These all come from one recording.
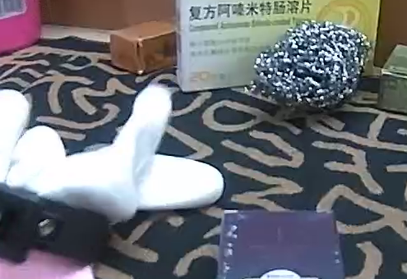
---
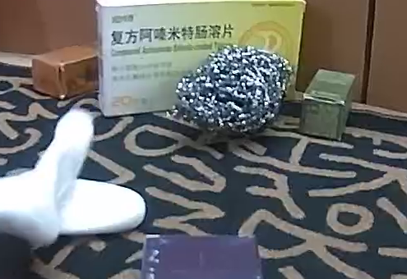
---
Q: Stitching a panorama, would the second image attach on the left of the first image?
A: No
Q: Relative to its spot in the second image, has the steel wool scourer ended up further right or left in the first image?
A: Right
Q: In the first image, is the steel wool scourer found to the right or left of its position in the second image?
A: Right
